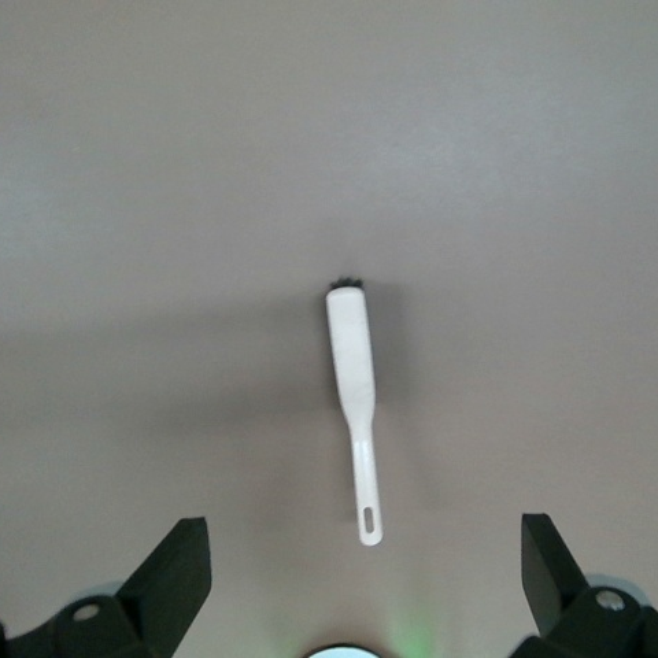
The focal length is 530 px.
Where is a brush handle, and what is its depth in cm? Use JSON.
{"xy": [362, 442], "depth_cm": 57.4}
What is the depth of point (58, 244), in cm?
56.8
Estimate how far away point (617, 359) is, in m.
0.62
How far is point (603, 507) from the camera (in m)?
0.66
